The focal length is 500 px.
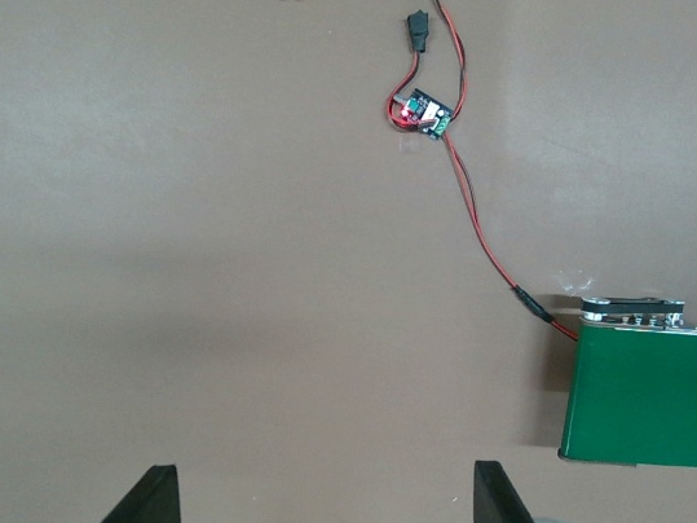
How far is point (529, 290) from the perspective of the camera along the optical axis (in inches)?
22.44

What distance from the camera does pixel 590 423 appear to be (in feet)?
1.701

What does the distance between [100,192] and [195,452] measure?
1.074ft

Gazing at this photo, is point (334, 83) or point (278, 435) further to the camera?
point (278, 435)

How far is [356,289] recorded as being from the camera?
57.6 cm

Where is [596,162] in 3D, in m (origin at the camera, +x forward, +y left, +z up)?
(0.548, -0.274, 0.109)

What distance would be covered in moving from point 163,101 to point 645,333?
56.6 centimetres

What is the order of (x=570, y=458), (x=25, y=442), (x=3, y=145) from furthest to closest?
1. (x=25, y=442)
2. (x=3, y=145)
3. (x=570, y=458)

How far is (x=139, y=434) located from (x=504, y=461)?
451mm

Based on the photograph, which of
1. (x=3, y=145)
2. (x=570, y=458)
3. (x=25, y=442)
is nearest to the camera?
(x=570, y=458)

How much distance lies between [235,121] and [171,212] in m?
0.126

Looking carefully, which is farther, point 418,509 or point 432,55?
point 418,509

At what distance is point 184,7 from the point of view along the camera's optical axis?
541 millimetres

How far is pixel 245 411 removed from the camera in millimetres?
601

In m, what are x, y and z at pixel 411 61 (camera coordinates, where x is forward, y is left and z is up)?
(0.541, -0.068, 0.212)

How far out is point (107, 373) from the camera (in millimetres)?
599

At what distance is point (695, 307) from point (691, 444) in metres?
0.156

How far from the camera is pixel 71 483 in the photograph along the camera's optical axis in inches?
24.38

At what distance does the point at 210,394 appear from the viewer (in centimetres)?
59.9

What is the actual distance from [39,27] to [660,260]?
2.386 ft

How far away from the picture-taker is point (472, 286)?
57.1cm

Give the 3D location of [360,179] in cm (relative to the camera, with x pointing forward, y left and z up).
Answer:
(55.9, -1.3, 9.0)
